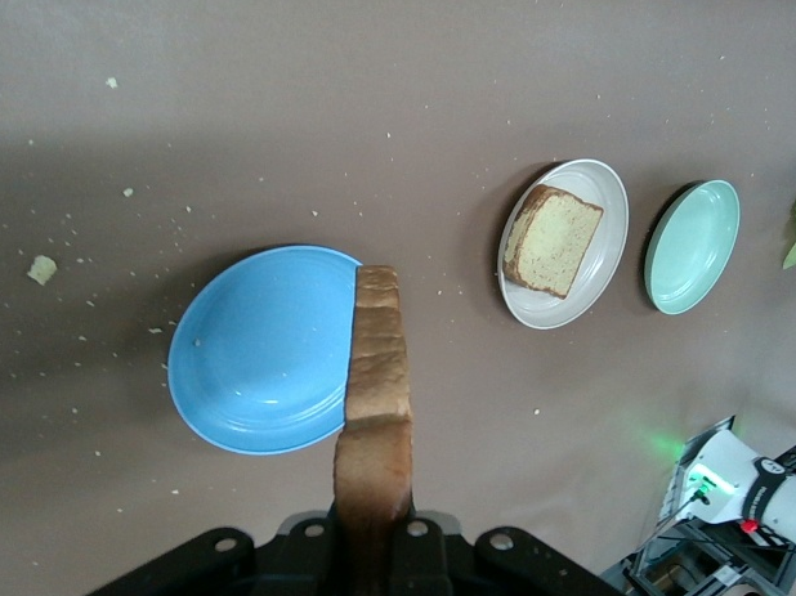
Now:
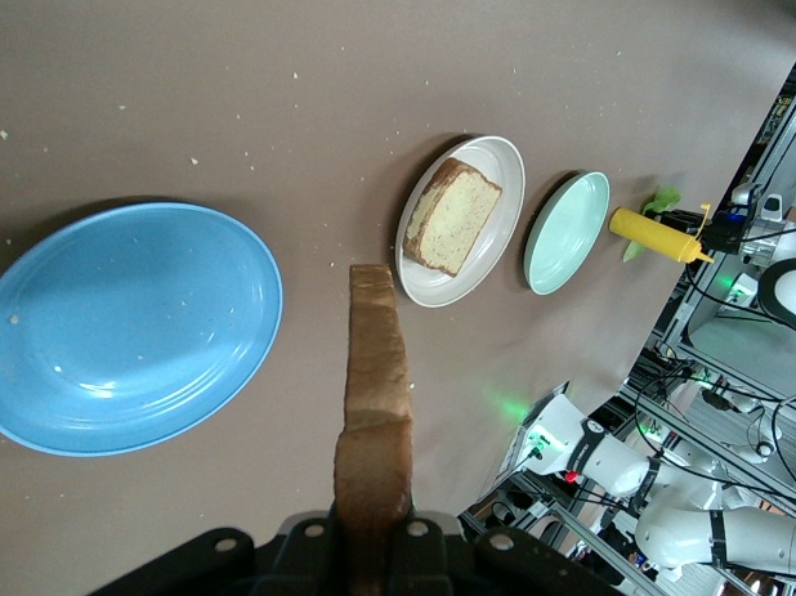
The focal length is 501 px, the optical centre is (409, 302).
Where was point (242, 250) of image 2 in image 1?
hidden
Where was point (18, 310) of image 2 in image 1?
[200, 336]
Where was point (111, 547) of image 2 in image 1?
hidden
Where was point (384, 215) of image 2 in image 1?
[484, 244]
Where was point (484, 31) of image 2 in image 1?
[560, 67]
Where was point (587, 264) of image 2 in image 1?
[730, 280]
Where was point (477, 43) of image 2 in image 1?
[553, 79]
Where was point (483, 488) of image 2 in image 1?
[642, 535]
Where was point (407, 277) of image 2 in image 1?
[513, 300]
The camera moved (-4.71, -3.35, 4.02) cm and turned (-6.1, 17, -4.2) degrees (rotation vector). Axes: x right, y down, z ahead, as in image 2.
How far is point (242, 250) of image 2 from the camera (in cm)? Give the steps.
Match in image 1: hidden, so can't triangulate
Estimated depth: about 36.7 cm
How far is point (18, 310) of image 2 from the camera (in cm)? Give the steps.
Match in image 1: (200, 336)
Lens distortion: small
Without the rotation = (200, 336) rotated by (6.1, -17, 4.2) degrees = (-6, 259)
Parallax in y = 259 - 310 = -51 px
Pixels from centre = 259 - 302 = -43 px
Depth = (focal length * move down - pixels from centre * move ahead) / parallax = (501 * (-3.35) - (-43) * 4.02) / (-51) = (-1678.35 - (-172.86)) / (-51) = -1505.49 / (-51) = 29.5 cm
